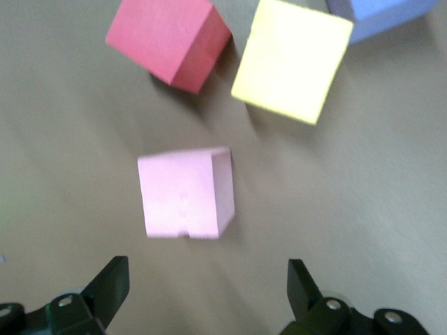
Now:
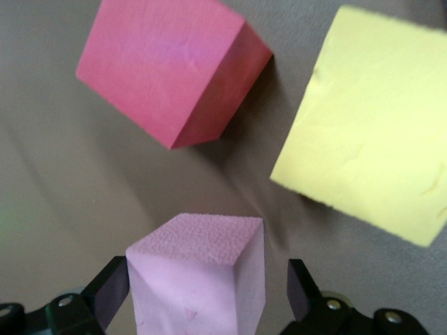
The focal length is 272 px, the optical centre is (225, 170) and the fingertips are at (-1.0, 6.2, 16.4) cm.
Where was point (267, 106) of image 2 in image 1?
[229, 68]
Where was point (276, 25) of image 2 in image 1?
[233, 16]
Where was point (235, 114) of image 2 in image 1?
[209, 76]
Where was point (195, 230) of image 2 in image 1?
[184, 152]
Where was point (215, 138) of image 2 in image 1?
[196, 91]
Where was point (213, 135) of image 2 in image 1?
[195, 88]
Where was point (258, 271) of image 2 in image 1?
[227, 178]
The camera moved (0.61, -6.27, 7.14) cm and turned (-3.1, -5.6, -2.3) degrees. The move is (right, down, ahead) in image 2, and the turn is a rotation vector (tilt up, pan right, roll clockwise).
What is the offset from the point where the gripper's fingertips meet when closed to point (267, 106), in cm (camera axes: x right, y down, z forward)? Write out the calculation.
Same point in image 1: (229, 68)
Lens distortion: small
With the camera's turn undone = (229, 68) rotated by (3.1, 5.6, 2.3) degrees = (261, 51)
Shift in y = 51 - 106 = -55 px
Pixels from centre = 51 - 170 = -119 px
Depth = (focal length * move down - pixels from centre * move ahead) / shift = (272 * (-6.27) - (-119) * 7.14) / (-55) = (-1705.44 - (-849.66)) / (-55) = -855.78 / (-55) = 15.6 cm
Right of the camera = (x - centre x) * depth / focal length = (267 - 225) * 15.6 / 272 = 2.4 cm
Down from the camera = (y - centre y) * depth / focal length = (106 - 170) * 15.6 / 272 = -3.7 cm
Offset = (right, down, depth) - fingertips = (2.4, -3.7, 15.6) - (-1.0, 6.2, 16.4) = (3.4, -9.9, -0.8) cm
Between the fingers? no
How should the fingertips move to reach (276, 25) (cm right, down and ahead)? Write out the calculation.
Same point in image 1: (233, 16)
Lens distortion: small
With the camera's turn undone = (233, 16) rotated by (3.1, 5.6, 2.3) degrees = (267, -5)
Shift in y = -5 - 25 = -30 px
Pixels from centre = -5 - 170 = -175 px
Depth = (focal length * move down - pixels from centre * move ahead) / shift = (272 * (-6.27) - (-175) * 7.14) / (-30) = (-1705.44 - (-1249.5)) / (-30) = -455.94 / (-30) = 15.2 cm
Right of the camera = (x - centre x) * depth / focal length = (276 - 225) * 15.2 / 272 = 2.8 cm
Down from the camera = (y - centre y) * depth / focal length = (25 - 170) * 15.2 / 272 = -8.1 cm
Offset = (right, down, depth) - fingertips = (2.8, -8.1, 15.2) - (-1.0, 6.2, 16.4) = (3.8, -14.3, -1.2) cm
Between the fingers? no
